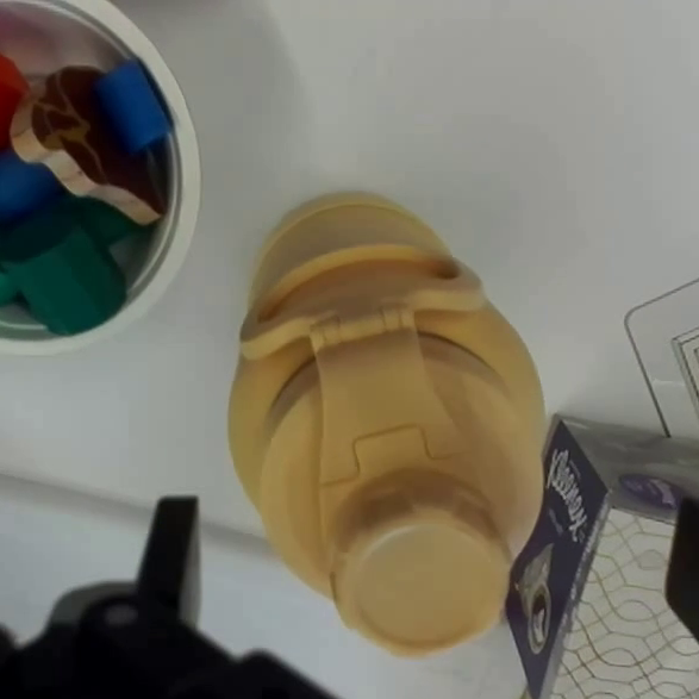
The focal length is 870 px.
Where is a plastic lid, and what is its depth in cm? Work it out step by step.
Pixel: (423, 569)
Edges: (342, 555), (506, 582)
Apparent size = √((506 − 342)² + (582 − 555)²) = 166 px
True size ≈ 3.3 cm
Distance = focal length × true size / apparent size = 870 × 3.3 / 166 = 17.3 cm
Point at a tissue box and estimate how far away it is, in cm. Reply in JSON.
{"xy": [613, 659], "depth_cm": 36.1}
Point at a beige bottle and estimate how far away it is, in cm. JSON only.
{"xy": [386, 397], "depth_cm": 17.9}
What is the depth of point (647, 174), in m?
0.397
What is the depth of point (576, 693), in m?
0.368
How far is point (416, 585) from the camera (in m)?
0.174
